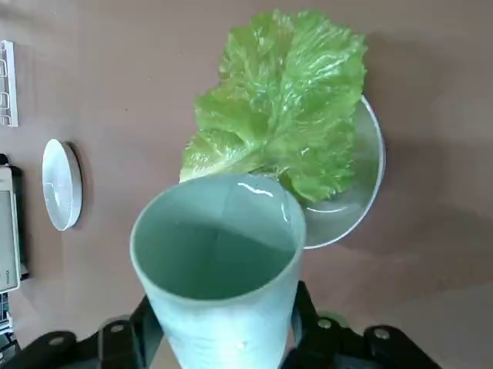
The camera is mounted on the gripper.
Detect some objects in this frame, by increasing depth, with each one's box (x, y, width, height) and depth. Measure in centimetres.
1. green lettuce leaf: [180, 11, 186, 190], 18.9 cm
2. small white dish: [304, 97, 82, 152], 19.1 cm
3. small white dish: [42, 139, 40, 92], 60.4 cm
4. white electronic device: [0, 165, 22, 129], 83.4 cm

